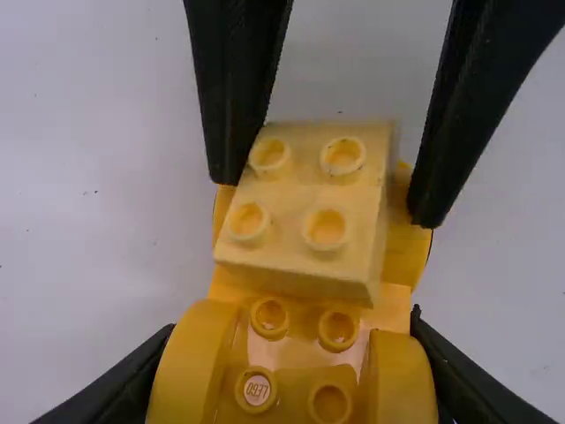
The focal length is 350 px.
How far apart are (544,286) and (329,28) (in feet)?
0.466

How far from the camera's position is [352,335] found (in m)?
0.077

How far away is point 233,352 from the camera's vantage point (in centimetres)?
7.8

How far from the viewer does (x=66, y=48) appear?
16.3 cm

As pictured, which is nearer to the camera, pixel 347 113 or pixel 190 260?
pixel 190 260

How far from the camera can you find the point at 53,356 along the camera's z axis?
99 millimetres

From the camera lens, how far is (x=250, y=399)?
0.073m

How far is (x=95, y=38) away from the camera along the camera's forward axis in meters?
0.167

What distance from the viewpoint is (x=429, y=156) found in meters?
0.069

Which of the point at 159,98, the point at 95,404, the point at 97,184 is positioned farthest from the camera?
the point at 159,98

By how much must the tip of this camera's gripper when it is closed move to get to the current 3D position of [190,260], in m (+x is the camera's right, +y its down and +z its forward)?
(-0.033, -0.020, 0.017)

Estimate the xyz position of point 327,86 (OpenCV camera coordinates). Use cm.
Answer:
(1.6, -5.6, 14.9)

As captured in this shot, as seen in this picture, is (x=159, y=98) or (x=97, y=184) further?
(x=159, y=98)

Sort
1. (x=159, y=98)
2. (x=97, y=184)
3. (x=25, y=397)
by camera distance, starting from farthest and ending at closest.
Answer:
1. (x=159, y=98)
2. (x=97, y=184)
3. (x=25, y=397)

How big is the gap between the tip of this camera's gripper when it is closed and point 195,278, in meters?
0.037

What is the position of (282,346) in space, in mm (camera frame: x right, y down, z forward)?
(-2, 30, 79)

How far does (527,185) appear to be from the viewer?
0.124 metres

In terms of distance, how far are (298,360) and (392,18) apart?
0.553ft

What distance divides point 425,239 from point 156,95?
124mm

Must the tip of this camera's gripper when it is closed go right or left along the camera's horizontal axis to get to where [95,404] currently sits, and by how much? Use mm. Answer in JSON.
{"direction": "left", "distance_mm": 33}

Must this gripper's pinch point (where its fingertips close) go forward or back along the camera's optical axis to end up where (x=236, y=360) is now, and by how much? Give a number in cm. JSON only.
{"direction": "back", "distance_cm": 1.7}

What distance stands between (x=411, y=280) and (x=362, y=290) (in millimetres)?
22

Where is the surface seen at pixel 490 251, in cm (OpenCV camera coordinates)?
(6.6, 1.2, 11.2)

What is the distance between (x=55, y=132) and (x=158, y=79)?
0.047 metres

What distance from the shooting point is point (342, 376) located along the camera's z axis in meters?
0.075

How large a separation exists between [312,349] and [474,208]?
7.9cm
